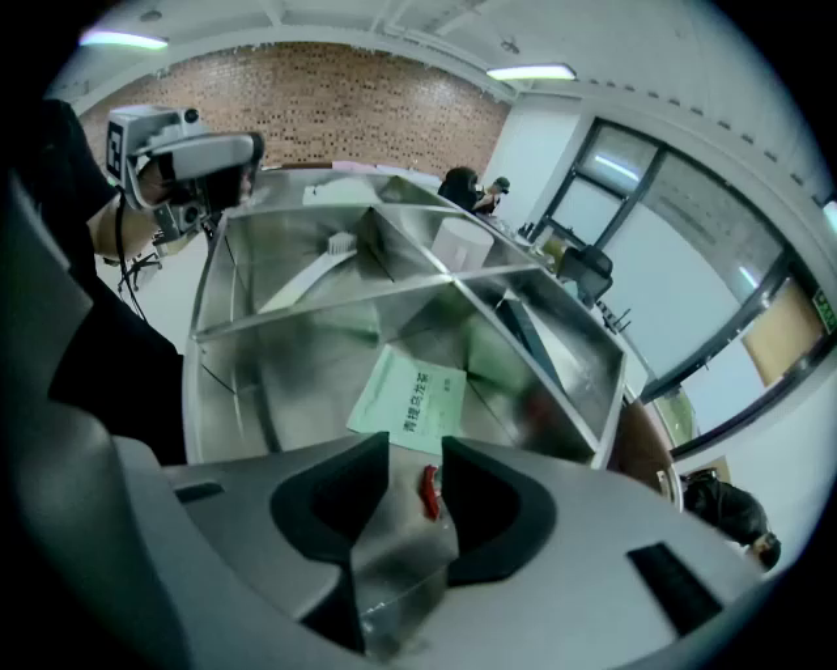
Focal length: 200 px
(1) Any idea how wide the pale green flat packet at (408, 399) is, in millimetres? No need to be exact. Format: JSON
Solution: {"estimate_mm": 89}
(2) How far is the white toothbrush at (315, 268) from where the picture was taken, in millimetres? No need to be exact. Format: JSON
Solution: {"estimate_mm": 228}
